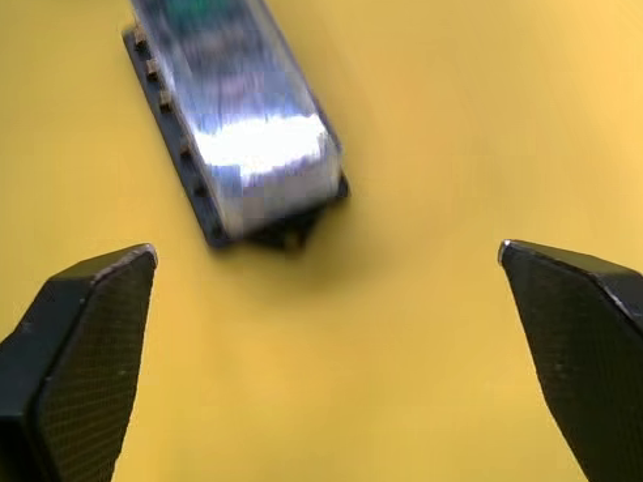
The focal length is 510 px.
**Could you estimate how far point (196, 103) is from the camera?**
In this image, the depth of point (196, 103) is roughly 14.8 centimeters.

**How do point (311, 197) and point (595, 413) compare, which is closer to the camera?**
Of the two, point (311, 197) and point (595, 413), the one nearest the camera is point (595, 413).

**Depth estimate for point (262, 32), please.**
The depth of point (262, 32) is 15.6 centimeters.

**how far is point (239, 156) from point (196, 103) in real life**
The vector from point (196, 103) to point (239, 156) has a length of 2.2 centimeters.

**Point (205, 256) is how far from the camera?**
In this image, the depth of point (205, 256) is roughly 16.1 centimeters.

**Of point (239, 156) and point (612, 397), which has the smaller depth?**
Of point (239, 156) and point (612, 397), the lower depth value goes to point (612, 397).

